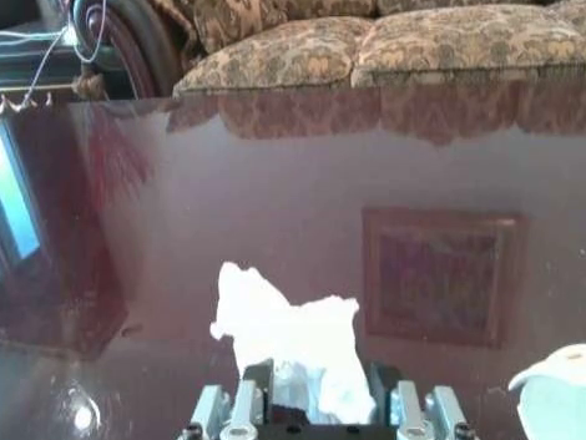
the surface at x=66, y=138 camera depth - 68.1 centimetres
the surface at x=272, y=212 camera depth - 41.7 centimetres
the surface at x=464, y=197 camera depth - 39.4 centimetres
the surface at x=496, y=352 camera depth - 25.0 centimetres
